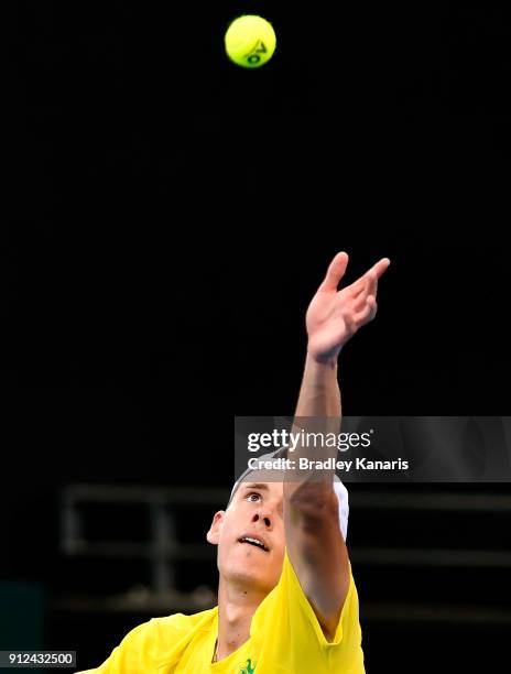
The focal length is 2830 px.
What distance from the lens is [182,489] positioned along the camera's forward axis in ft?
71.8

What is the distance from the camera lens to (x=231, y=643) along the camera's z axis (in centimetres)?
1023

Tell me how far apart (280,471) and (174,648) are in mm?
850

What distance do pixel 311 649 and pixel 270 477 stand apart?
1.71 meters

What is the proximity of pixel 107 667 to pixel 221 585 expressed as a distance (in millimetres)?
739

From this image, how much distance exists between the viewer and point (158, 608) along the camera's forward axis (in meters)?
19.0

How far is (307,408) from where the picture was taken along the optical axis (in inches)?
333

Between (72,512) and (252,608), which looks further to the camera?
(72,512)

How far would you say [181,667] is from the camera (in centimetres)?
1070

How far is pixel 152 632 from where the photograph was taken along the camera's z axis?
36.1ft

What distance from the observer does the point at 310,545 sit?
28.4ft

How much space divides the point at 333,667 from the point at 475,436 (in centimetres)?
589

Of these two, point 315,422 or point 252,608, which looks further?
point 252,608

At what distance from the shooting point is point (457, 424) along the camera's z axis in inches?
676

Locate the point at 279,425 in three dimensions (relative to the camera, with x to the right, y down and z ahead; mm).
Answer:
(131, 489, 15633)

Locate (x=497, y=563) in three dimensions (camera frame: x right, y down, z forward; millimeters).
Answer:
(1734, 1623, 20312)

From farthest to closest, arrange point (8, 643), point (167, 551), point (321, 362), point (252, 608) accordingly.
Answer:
point (167, 551) > point (8, 643) > point (252, 608) > point (321, 362)

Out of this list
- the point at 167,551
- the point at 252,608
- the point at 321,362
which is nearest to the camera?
the point at 321,362

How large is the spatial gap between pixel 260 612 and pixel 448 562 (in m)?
11.0

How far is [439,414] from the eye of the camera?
21391mm

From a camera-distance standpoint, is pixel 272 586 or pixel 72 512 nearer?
pixel 272 586

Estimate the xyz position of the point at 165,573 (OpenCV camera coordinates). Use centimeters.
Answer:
(-64, 170, 2033)

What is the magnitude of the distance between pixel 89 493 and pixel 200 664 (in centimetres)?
1016
